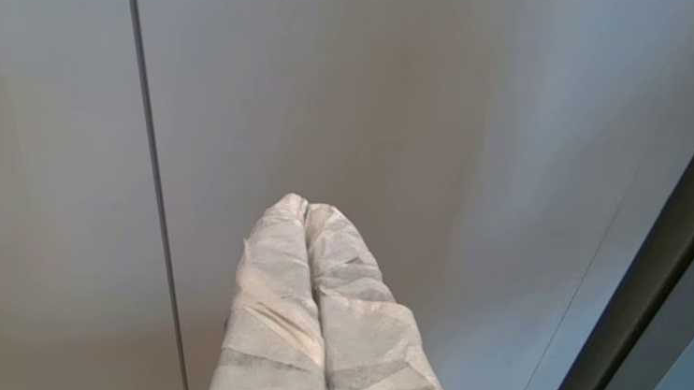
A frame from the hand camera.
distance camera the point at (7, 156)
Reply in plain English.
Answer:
The range from the camera to the point at (7, 156) is 336 mm.
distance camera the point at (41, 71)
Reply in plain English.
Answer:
The range from the camera to the point at (41, 71) is 319 mm.
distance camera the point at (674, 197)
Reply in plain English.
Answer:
The range from the camera to the point at (674, 197) is 716 mm.
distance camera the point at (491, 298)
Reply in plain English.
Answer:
The range from the camera to the point at (491, 298) is 664 mm.
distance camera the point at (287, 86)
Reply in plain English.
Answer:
The range from the camera to the point at (287, 86) is 397 mm.
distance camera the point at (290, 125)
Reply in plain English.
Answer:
The range from the camera to the point at (290, 125) is 415 mm.
